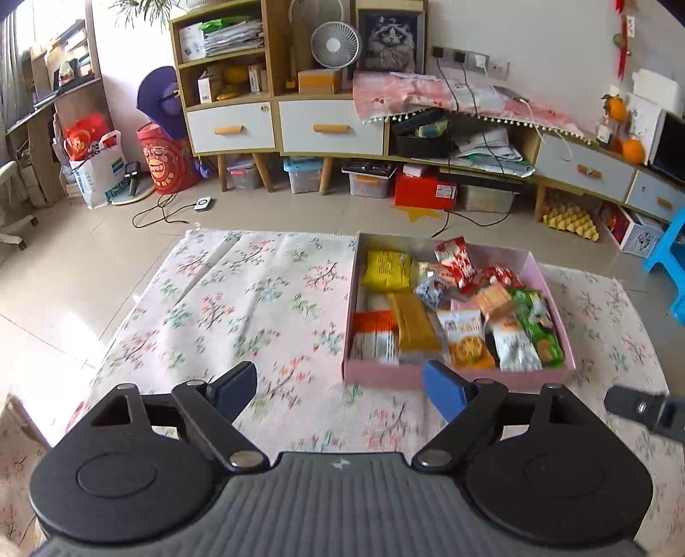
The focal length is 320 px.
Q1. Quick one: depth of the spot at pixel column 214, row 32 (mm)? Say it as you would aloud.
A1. seven hundred ten millimetres

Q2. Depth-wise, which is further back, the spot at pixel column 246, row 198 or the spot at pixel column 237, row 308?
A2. the spot at pixel column 246, row 198

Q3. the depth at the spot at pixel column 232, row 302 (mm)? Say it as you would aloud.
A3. three hundred sixty-five millimetres

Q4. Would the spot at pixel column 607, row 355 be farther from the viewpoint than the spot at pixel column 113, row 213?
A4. no

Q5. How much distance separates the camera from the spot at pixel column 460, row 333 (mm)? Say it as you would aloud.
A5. two hundred eighty-four millimetres

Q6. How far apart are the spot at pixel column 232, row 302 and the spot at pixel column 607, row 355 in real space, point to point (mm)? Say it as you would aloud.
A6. four hundred seventy-nine millimetres

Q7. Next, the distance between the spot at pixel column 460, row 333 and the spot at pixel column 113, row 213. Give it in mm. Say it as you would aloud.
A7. one thousand five hundred fifty-five millimetres

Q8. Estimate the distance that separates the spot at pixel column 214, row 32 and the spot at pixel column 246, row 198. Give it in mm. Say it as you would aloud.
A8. six hundred fifty-one millimetres

